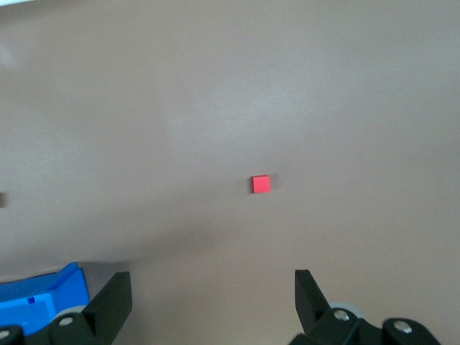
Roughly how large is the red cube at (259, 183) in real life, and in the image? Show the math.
Physical span ≈ 3.9 cm
Edge pixels: (252, 184), (269, 183)
Span in the image = sqrt((269 - 252)^2 + (184 - 183)^2) = 17 px
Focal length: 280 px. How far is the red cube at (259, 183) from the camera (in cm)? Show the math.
Distance = focal length * physical span / span in the image = 280 * 3.9 / 17 = 64.2 cm
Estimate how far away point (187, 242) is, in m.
0.67
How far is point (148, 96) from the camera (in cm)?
62.4
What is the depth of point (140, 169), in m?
0.64
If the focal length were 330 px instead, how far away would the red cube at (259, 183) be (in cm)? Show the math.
Distance = focal length * physical span / span in the image = 330 * 3.9 / 17 = 75.7 cm
